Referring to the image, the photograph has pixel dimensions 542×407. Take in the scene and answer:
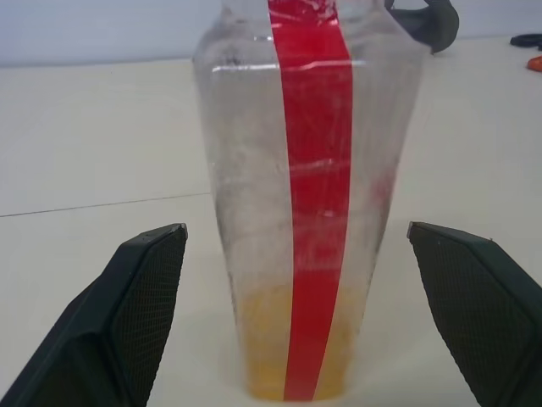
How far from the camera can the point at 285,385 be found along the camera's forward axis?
0.12 m

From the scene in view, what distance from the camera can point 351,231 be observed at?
0.09 metres

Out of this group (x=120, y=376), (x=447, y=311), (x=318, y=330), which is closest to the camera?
(x=120, y=376)

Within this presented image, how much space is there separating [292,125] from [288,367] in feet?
0.29

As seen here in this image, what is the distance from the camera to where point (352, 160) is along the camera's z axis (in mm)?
91

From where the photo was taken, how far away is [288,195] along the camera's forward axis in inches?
2.98

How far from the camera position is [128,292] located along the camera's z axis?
0.210ft

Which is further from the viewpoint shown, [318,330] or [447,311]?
[318,330]

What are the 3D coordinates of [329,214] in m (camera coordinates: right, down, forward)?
(0.013, 0.003, 0.080)

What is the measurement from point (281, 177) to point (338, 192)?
0.02 meters

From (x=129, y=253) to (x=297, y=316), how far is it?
57mm

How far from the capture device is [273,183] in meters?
0.07

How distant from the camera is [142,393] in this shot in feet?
0.22

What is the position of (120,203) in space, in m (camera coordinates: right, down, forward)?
(-0.109, -0.001, 0.240)

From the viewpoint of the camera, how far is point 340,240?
0.274 ft

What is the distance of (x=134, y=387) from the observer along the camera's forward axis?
2.53 inches

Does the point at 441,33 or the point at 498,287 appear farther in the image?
the point at 441,33

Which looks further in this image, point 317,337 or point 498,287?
point 317,337

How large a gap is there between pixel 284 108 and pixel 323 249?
0.04 m

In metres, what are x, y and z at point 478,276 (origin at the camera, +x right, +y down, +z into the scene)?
(0.044, 0.016, 0.071)

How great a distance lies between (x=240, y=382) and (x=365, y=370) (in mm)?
50

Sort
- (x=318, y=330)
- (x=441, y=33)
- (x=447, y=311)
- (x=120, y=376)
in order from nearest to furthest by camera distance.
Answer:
1. (x=120, y=376)
2. (x=447, y=311)
3. (x=318, y=330)
4. (x=441, y=33)

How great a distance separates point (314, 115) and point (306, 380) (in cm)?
9.7
